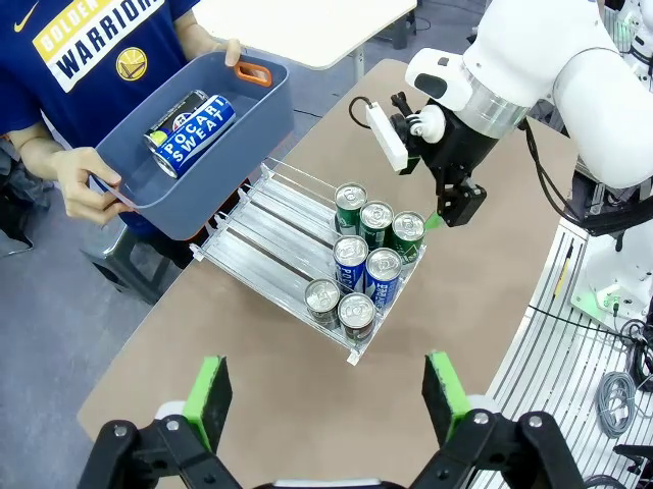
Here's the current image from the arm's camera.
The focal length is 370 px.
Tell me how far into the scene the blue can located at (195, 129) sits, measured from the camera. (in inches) I'd say 18.5 inches.
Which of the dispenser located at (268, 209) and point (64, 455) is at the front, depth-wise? I'd say the dispenser located at (268, 209).
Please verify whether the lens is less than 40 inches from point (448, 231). Yes
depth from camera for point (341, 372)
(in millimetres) Depth: 587 millimetres.
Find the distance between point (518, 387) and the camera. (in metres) Around 0.659 metres.
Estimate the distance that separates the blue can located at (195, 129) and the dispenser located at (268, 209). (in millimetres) It comes to 286 millimetres.
